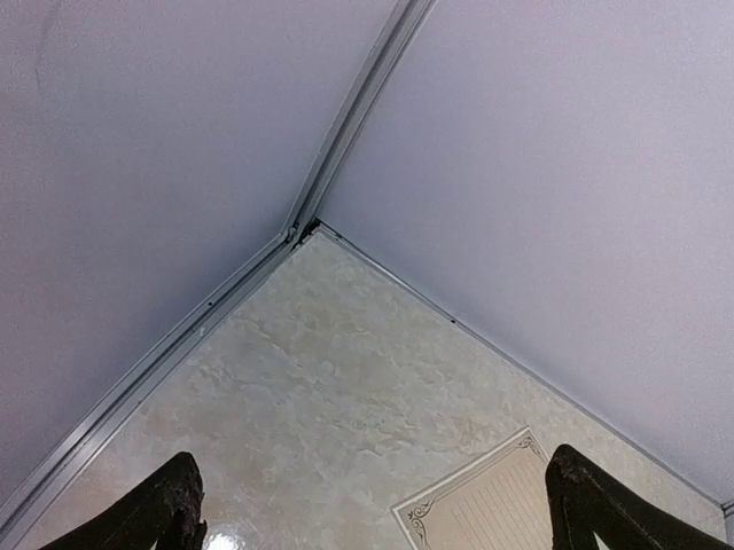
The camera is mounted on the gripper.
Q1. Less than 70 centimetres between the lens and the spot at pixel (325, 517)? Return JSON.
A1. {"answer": true}

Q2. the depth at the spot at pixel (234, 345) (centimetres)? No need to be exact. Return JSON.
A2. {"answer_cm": 39}

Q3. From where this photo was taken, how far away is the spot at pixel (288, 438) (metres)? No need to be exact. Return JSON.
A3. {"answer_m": 0.35}

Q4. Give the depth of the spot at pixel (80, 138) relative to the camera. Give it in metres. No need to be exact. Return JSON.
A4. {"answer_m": 0.15}

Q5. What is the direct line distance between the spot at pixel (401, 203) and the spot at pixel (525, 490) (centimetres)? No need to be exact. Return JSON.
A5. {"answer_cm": 41}

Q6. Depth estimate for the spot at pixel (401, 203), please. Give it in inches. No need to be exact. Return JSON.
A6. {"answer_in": 22}

